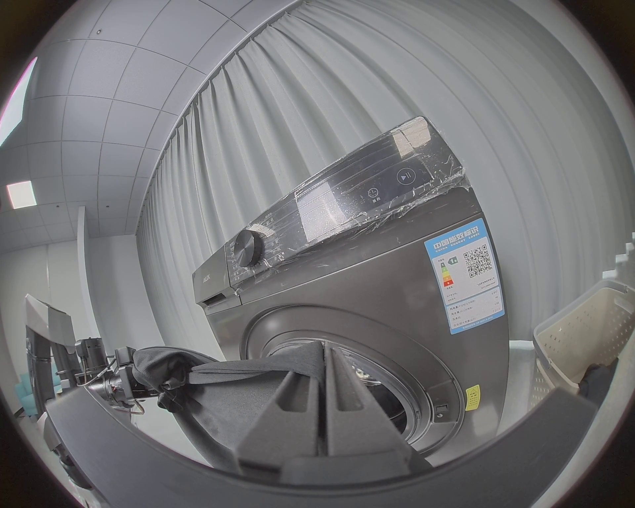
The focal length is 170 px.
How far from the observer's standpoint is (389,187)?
16.0 centimetres

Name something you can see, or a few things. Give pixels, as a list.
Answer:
- laundry basket (581, 324)

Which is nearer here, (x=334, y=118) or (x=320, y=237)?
(x=320, y=237)

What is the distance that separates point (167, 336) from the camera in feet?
7.07

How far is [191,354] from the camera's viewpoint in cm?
29.2

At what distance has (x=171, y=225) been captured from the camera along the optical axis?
156.8 cm

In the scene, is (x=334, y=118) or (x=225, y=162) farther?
(x=225, y=162)

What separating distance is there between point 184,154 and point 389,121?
1935 millimetres

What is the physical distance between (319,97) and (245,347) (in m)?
1.13

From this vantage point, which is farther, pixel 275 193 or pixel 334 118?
pixel 275 193

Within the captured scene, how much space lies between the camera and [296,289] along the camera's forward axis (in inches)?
9.30

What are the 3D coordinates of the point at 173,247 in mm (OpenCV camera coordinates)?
(-1623, -66, 1586)

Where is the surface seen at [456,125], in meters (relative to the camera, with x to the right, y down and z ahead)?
(0.570, -0.529, 0.480)

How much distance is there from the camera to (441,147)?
131 mm

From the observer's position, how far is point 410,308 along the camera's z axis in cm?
17.2

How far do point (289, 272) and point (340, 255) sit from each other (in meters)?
0.08

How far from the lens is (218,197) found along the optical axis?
109.3 centimetres

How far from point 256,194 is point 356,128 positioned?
640 millimetres
